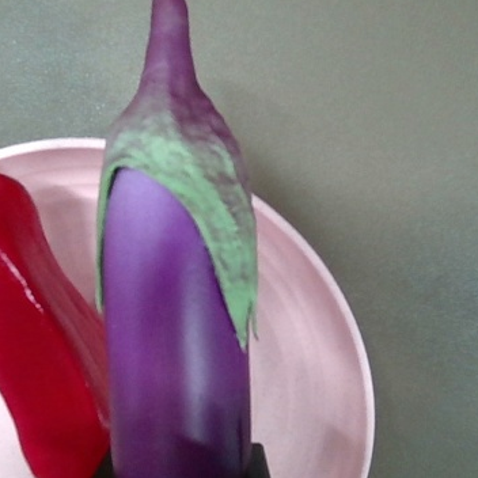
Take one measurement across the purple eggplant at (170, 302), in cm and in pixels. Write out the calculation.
Real size ≈ 3.3 cm
Endpoints: (101, 302), (254, 302)
Apparent size = 254 - 101 = 153 px
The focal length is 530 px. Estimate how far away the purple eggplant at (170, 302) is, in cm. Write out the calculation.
Distance from the camera = focal length · real size / apparent size = 530 · 3.3 / 153 = 11.4 cm
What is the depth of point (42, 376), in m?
0.161
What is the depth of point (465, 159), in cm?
18.8
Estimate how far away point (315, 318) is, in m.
0.184
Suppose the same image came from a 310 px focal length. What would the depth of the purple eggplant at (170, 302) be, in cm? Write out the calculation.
Distance from the camera = focal length · real size / apparent size = 310 · 3.3 / 153 = 6.7 cm
